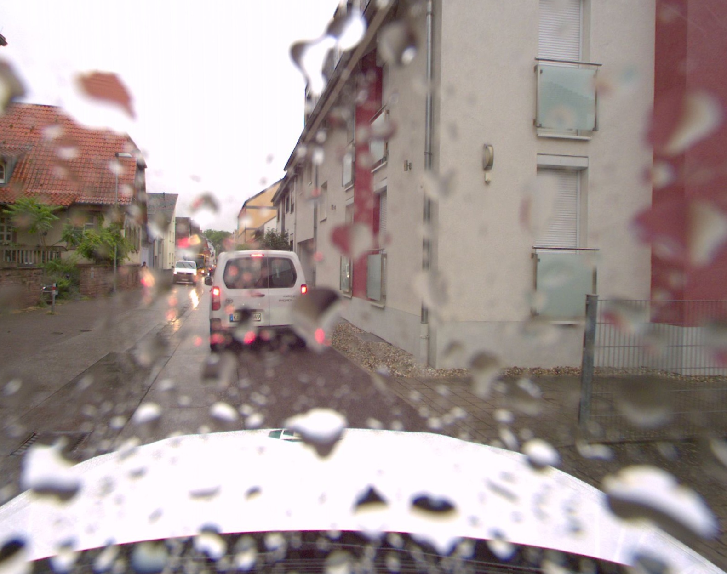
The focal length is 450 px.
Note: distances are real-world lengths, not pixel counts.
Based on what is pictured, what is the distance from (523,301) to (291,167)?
52.3 ft

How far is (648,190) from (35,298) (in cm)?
1570

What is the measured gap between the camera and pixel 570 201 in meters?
7.66

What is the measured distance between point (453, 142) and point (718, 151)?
4026mm

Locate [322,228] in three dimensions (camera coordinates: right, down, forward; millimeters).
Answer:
(-1555, -2056, 15736)

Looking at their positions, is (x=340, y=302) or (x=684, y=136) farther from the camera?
(x=340, y=302)

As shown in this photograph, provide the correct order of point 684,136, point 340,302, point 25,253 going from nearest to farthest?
point 684,136, point 340,302, point 25,253

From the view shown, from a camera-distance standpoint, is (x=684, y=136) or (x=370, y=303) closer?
(x=684, y=136)

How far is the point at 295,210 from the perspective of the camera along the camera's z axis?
73.6ft

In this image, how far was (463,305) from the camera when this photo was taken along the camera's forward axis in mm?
7044

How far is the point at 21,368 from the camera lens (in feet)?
18.8

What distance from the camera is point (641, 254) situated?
788 cm

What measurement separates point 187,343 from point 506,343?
507cm

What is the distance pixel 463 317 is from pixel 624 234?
2.99 m

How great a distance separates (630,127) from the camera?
767 centimetres

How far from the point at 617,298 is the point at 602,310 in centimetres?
37

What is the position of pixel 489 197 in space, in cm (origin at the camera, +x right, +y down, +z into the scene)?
(185, -137, 708)

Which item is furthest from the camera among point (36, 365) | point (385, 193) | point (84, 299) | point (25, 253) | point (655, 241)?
point (25, 253)

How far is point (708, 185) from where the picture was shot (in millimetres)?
7485

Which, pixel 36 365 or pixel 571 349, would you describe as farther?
pixel 571 349

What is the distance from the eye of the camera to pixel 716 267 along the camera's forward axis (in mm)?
7584

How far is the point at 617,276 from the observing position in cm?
777

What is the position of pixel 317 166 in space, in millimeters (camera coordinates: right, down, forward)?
(-1834, -4531, 16628)
